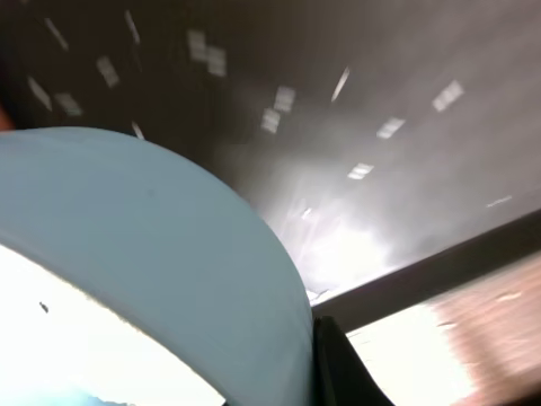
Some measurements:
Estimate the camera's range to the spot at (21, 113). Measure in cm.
15.4cm
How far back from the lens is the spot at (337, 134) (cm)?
15.3cm
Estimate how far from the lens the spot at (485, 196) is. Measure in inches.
6.3in
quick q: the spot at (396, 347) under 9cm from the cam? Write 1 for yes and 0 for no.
0
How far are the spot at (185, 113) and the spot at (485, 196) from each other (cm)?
13.8cm
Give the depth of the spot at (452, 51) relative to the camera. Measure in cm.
14.1cm
